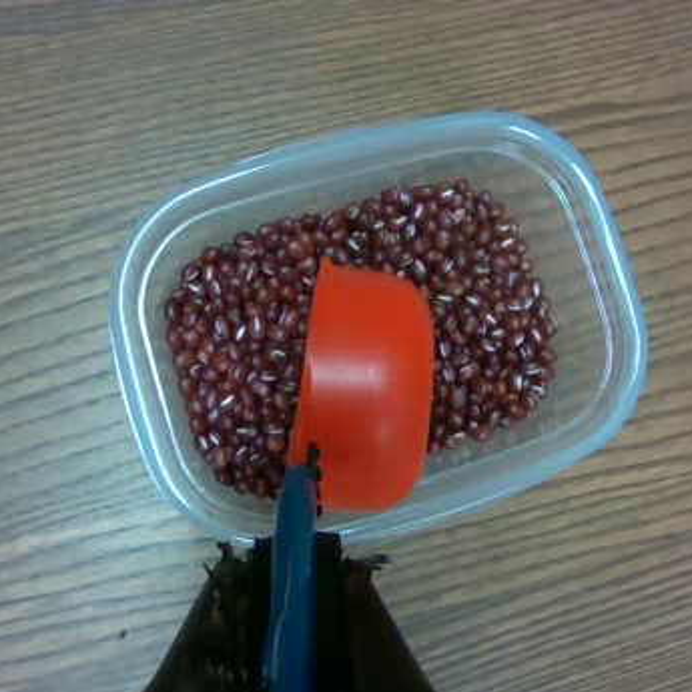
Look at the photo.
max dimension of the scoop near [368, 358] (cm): 5.9
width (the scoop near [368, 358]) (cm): 3.1
